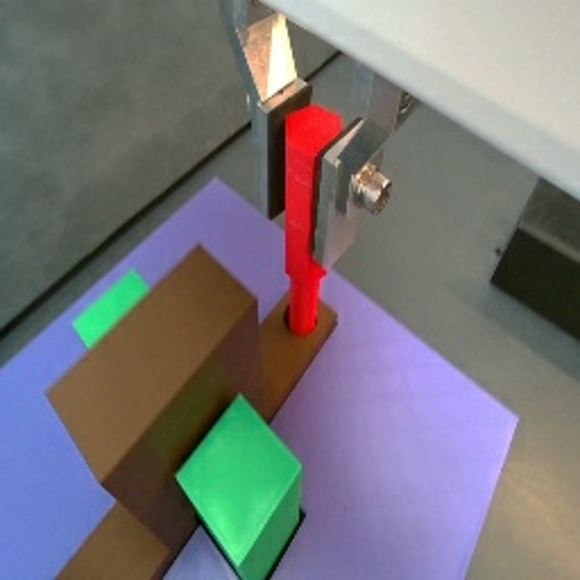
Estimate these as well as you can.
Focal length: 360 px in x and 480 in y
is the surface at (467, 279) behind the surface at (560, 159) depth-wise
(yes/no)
Yes.
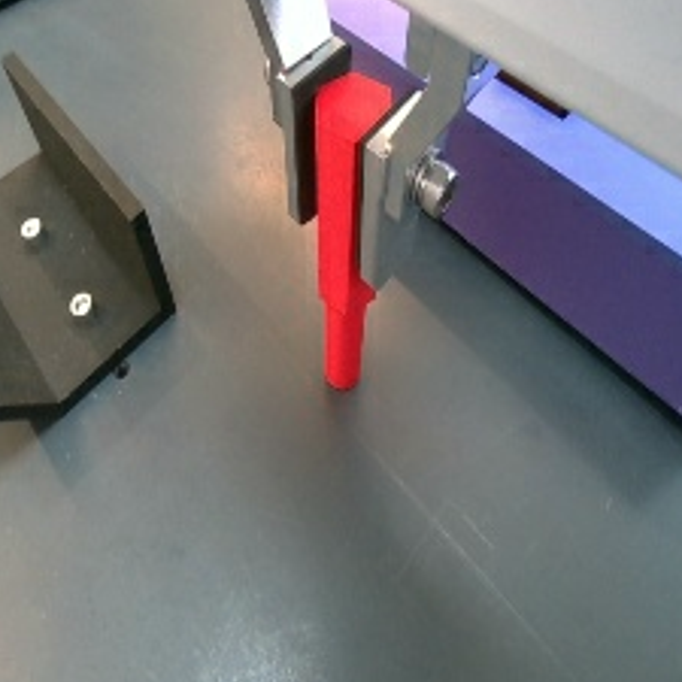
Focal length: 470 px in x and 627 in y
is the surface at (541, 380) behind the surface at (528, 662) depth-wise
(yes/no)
Yes.
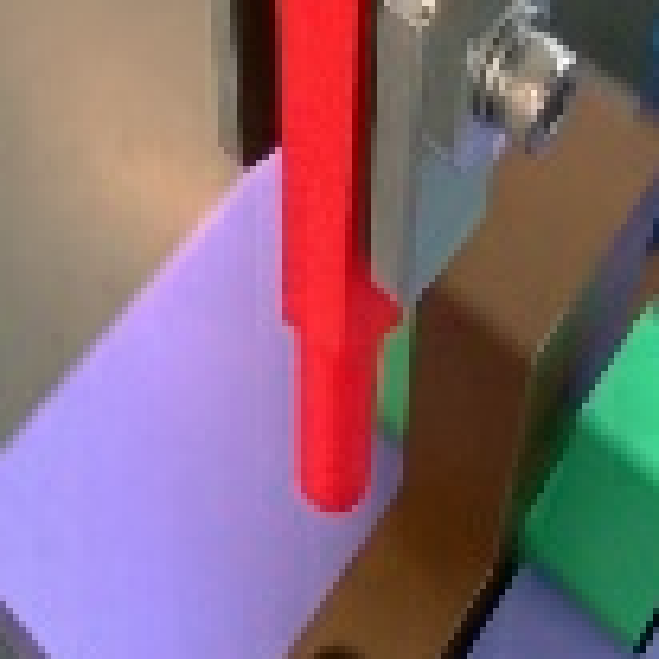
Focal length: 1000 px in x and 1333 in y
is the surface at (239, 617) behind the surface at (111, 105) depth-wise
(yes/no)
No.
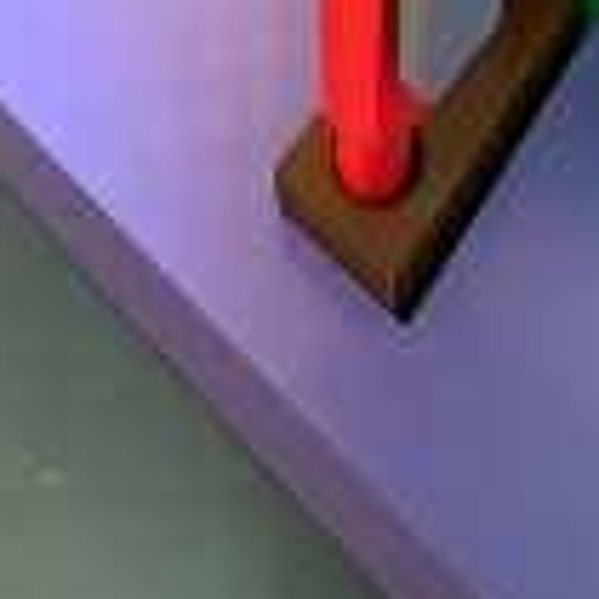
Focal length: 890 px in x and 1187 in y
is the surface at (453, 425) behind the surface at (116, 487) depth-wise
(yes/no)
No.
